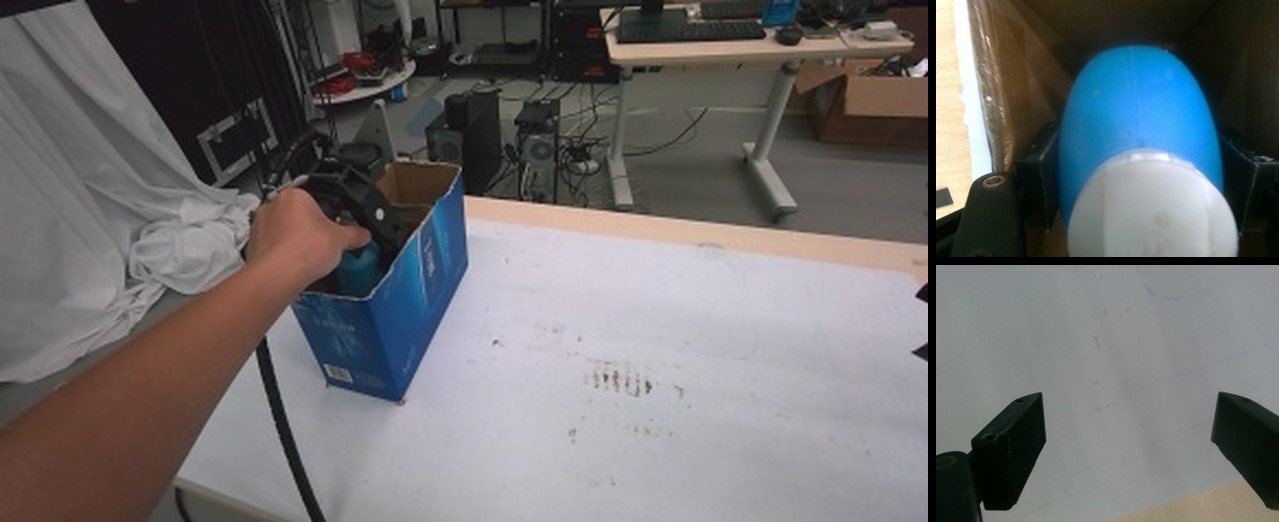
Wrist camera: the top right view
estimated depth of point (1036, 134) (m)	0.090
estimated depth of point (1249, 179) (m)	0.066
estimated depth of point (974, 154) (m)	0.239
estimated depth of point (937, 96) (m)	0.252
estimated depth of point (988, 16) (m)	0.071
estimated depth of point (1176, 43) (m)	0.174
